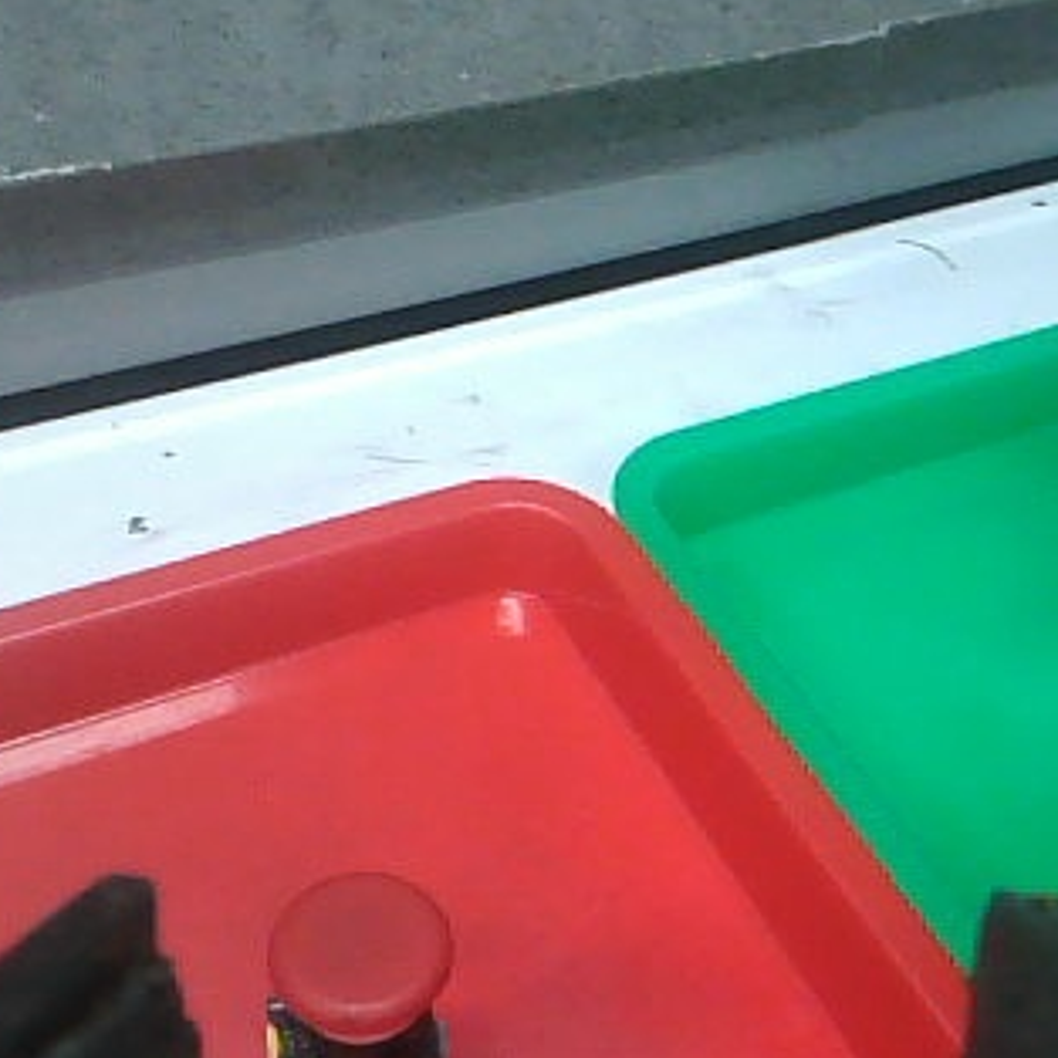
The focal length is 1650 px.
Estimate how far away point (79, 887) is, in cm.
43.6
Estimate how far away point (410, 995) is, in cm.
33.7
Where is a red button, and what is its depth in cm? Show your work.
Position in the image: (363, 948)
Endpoints: (300, 1017), (425, 893)
Span in the image = sqrt((425 - 300)^2 + (1017 - 893)^2) = 176 px
Physical span: about 3.6 cm
Distance from the camera = focal length * physical span / span in the image = 1650 * 3.6 / 176 = 33.8 cm
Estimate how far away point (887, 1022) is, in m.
0.41
